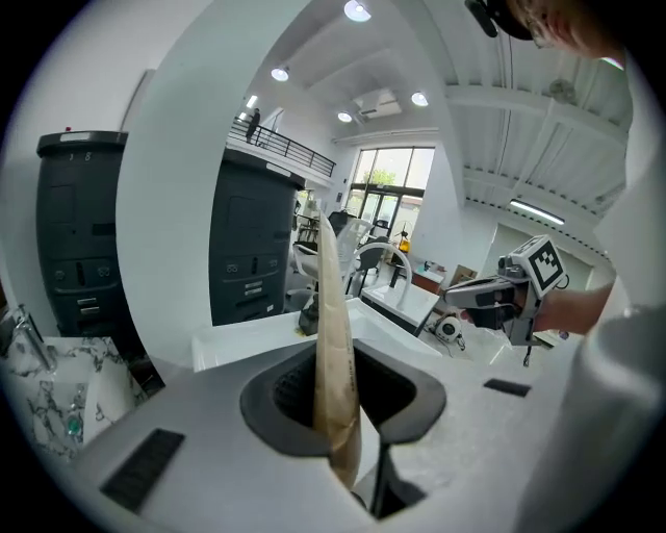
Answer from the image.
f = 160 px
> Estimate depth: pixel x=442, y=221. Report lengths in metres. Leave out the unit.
4.06
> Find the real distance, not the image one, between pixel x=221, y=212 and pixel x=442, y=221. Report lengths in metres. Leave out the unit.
5.19
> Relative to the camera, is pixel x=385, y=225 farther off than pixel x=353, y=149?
No.
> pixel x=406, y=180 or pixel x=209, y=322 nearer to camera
pixel x=209, y=322
